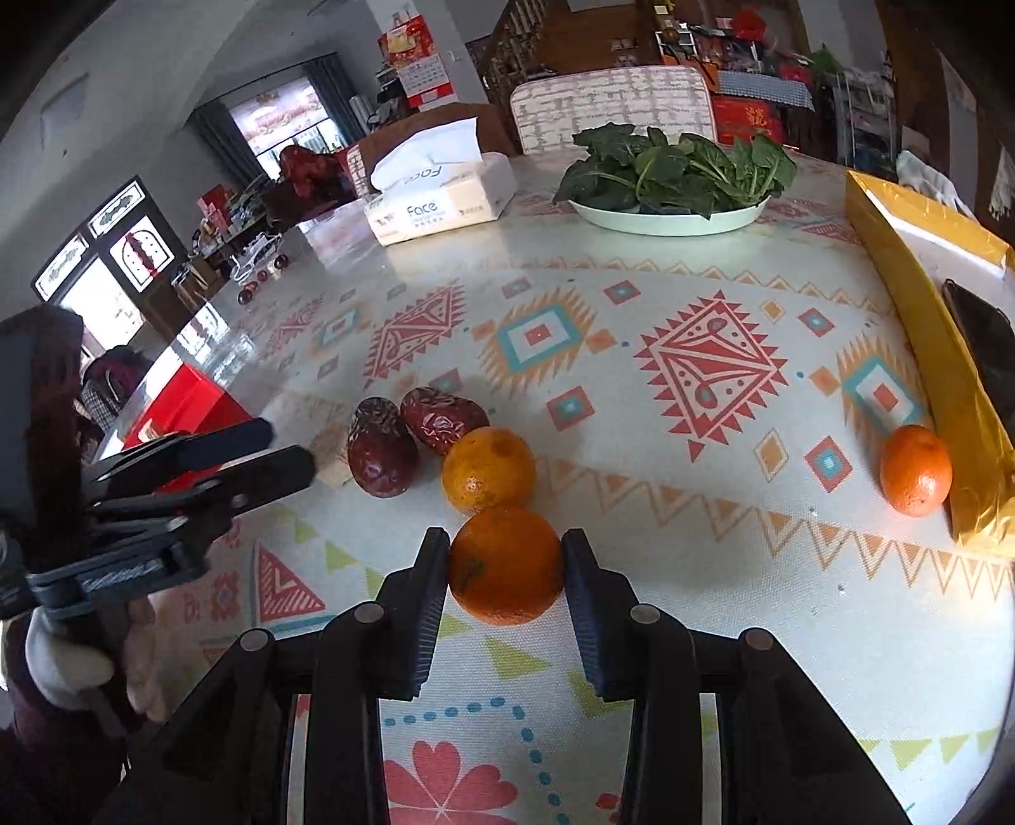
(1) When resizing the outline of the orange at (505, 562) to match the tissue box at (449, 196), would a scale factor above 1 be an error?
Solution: no
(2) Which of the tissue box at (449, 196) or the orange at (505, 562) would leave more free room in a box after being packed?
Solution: the orange
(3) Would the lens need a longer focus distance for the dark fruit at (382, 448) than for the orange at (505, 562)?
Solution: yes
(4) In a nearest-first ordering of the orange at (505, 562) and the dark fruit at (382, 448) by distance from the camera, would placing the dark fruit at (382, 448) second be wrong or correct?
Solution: correct
